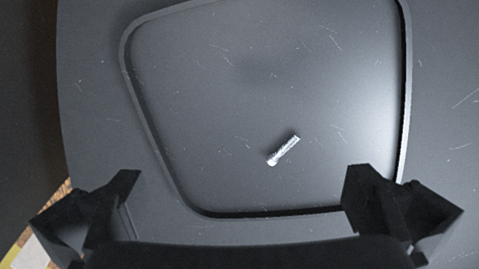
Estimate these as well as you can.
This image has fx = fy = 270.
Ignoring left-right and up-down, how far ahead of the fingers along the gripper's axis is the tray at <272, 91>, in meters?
about 0.163 meters
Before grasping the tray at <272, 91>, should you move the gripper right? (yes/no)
yes
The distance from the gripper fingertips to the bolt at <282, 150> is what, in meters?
about 0.178 meters
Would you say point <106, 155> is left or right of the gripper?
left
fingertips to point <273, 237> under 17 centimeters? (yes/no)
no
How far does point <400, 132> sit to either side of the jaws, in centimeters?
17.3 centimeters right
